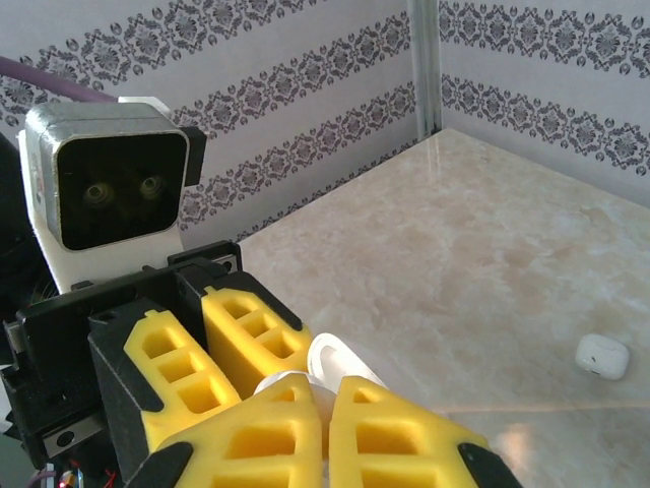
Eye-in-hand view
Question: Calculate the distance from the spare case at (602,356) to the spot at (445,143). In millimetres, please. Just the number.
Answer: 519

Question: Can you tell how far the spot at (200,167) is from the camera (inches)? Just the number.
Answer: 6.3

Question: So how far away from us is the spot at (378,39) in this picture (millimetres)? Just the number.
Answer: 747

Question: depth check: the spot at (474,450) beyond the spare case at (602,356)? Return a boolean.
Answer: False

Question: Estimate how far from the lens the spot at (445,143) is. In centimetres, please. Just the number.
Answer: 81.4

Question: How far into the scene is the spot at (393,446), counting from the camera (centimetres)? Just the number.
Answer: 7.2

